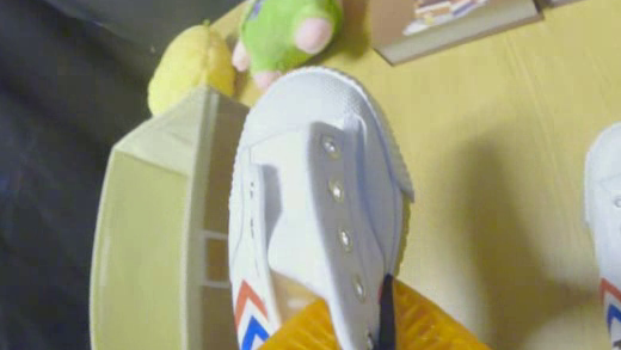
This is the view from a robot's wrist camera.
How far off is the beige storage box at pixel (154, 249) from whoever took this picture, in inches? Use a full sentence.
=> Measured from the camera, the beige storage box at pixel (154, 249) is 16.0 in away.
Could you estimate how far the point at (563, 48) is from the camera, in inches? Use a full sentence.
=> Relative to the camera, the point at (563, 48) sits at a depth of 10.3 in.
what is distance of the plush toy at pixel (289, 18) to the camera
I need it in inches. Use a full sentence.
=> The camera is separated from the plush toy at pixel (289, 18) by 15.2 in.
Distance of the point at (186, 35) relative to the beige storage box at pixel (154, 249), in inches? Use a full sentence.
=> The beige storage box at pixel (154, 249) and the point at (186, 35) are 15.3 in apart.
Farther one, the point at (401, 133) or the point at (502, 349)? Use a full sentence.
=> For the point at (401, 133) versus the point at (502, 349), the deeper object is the point at (401, 133).
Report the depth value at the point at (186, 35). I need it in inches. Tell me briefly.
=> The depth at the point at (186, 35) is 22.7 in.
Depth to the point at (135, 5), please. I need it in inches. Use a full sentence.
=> Relative to the camera, the point at (135, 5) sits at a depth of 31.5 in.
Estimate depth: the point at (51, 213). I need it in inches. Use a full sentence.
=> From the lens, the point at (51, 213) is about 28.1 in away.
